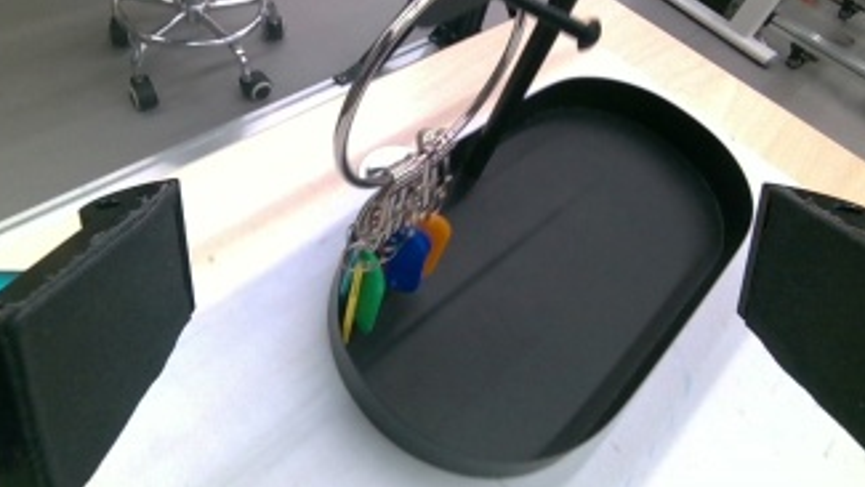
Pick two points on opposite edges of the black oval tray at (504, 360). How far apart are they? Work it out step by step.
Real size ≈ 13.6 cm
Edges: (465, 195), (640, 381)
Size in the image = sqrt((640 - 465)^2 + (381 - 195)^2) = 255 px
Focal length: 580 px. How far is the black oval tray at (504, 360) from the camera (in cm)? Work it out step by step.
Depth = focal length * real size / size in the image = 580 * 13.6 / 255 = 30.9 cm
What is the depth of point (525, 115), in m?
0.39
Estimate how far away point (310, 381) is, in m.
0.26
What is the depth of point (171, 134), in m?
1.16
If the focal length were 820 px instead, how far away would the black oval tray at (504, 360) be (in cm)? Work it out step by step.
Depth = focal length * real size / size in the image = 820 * 13.6 / 255 = 43.7 cm
